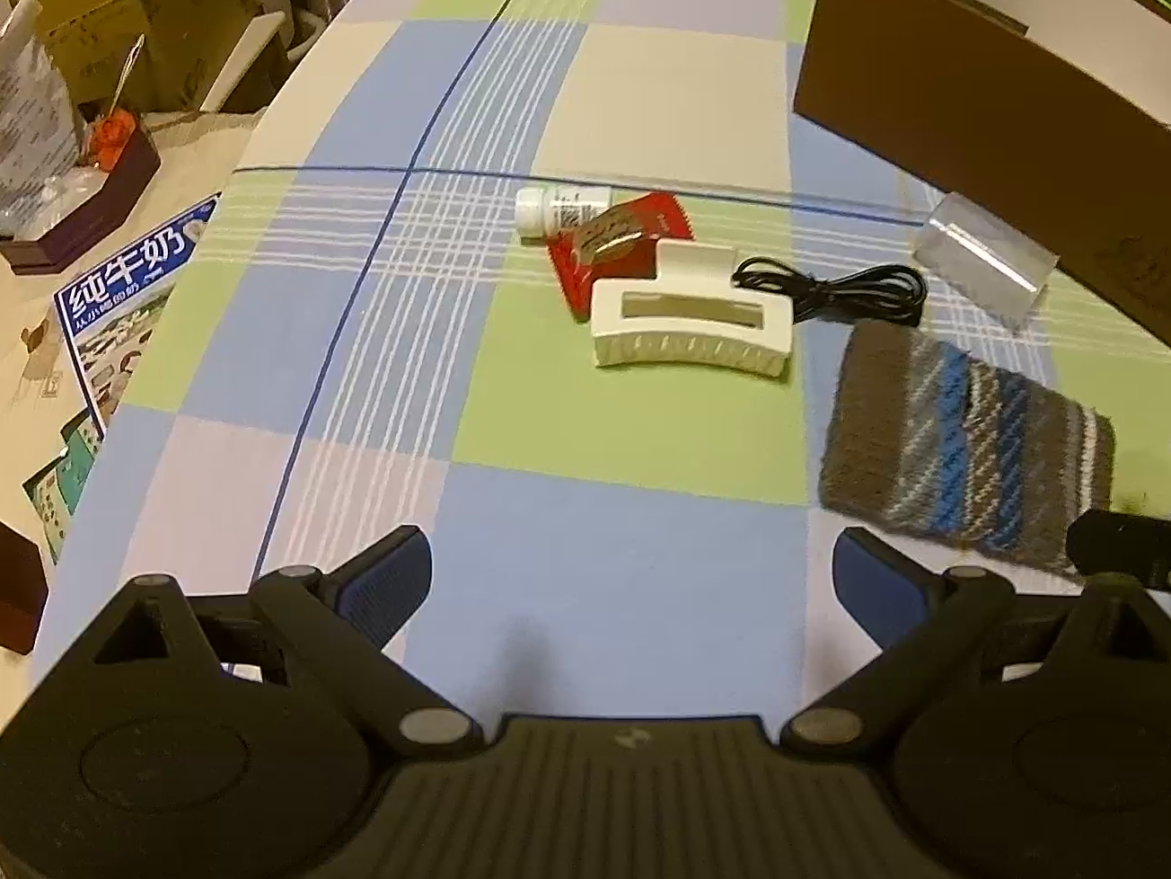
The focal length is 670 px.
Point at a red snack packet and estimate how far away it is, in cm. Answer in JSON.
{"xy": [617, 240], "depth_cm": 29.8}
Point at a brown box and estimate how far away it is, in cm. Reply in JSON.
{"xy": [966, 49], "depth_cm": 28.8}
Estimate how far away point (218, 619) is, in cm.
8.0
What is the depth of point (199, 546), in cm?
24.0
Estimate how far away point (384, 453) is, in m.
0.270
